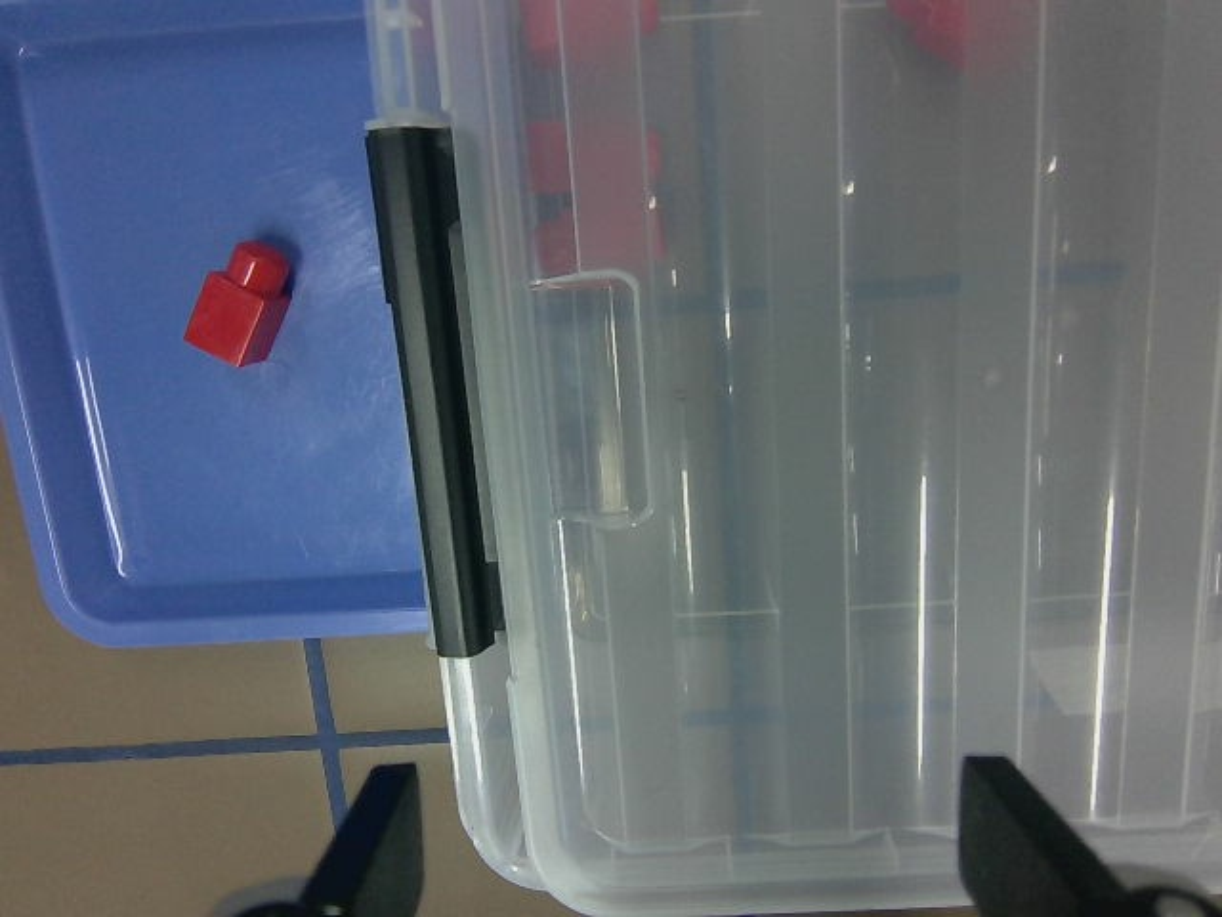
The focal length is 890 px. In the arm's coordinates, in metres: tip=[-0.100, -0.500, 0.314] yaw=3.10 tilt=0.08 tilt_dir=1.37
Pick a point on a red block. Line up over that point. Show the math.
Red block: at (243, 300)
Where the gripper would land: (650, 454)
Error right in the image: about -0.195 m
Error up in the image: about 0.085 m
Image right, in the arm's axes = (cos(yaw), sin(yaw)) = (cos(3.10), sin(3.10)) = (-0.999, 0.042)
Image up, in the arm's axes = (-sin(yaw), cos(yaw)) = (-0.042, -0.999)
Move = error right * image right + error up * image up = -0.195 * (-0.999, 0.042) + 0.085 * (-0.042, -0.999) = (0.191, -0.093) m
Goal = tip + move = (-0.100, -0.500) + (0.191, -0.093) = (0.091, -0.593) m
Length of the move = sqrt(0.191^2 + (-0.093)^2) = 0.212 m
Lined up already (within 0.02 m)? 0.212 >= 0.02, so no
